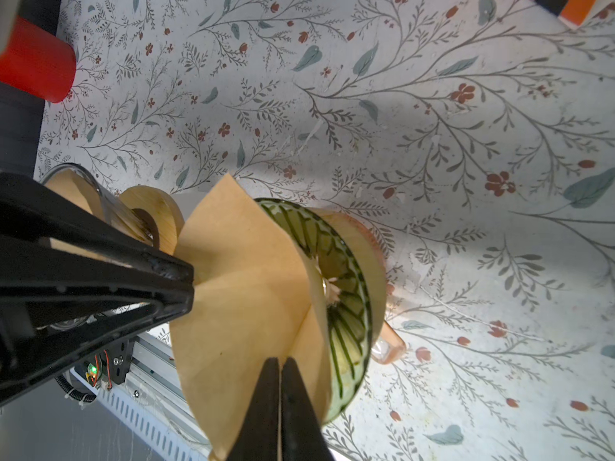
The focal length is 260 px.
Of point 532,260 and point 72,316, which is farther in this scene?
point 532,260

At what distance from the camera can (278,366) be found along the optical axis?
8.7 centimetres

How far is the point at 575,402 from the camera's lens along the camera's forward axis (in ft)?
0.659

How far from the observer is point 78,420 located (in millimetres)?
382

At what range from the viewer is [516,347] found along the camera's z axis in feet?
0.696

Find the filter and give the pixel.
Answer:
(243, 304)

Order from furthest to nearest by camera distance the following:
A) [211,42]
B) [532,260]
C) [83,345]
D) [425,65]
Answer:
[211,42]
[425,65]
[532,260]
[83,345]

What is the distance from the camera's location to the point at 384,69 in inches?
9.76

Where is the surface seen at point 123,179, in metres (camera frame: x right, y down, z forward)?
(-0.283, -0.073, 0.367)

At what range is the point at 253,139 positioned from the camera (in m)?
0.293

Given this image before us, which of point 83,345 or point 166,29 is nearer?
point 83,345

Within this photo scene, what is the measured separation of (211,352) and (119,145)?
399mm

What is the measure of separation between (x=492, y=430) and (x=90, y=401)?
0.514 meters

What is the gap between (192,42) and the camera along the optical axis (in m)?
0.328

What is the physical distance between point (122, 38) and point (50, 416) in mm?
613

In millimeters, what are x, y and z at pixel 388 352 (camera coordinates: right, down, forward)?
(51, 74, 175)

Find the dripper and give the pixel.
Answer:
(347, 279)

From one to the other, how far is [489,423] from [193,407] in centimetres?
22.4

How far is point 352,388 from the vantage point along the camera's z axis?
98 millimetres
